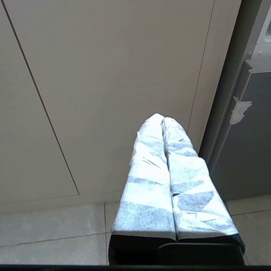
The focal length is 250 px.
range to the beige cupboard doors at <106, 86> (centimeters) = 69.7
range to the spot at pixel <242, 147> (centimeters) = 87.9
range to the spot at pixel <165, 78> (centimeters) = 70.7
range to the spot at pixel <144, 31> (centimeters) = 59.2
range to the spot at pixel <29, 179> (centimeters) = 98.7
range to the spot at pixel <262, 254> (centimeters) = 107.6
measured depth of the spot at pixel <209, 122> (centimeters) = 90.2
